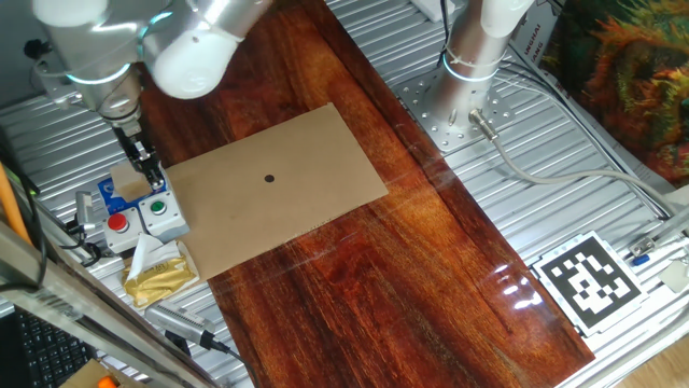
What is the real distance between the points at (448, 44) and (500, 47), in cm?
10.8
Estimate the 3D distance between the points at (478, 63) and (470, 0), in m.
0.144
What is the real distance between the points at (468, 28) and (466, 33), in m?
0.014
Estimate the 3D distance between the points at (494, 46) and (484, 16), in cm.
9.6
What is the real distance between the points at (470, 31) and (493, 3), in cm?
9.7
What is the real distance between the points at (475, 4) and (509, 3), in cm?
6.2
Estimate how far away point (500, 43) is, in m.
0.997
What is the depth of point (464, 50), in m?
1.019
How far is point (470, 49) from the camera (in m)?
1.008
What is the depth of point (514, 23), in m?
0.958
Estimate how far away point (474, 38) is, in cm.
98.3
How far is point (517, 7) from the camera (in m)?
0.912
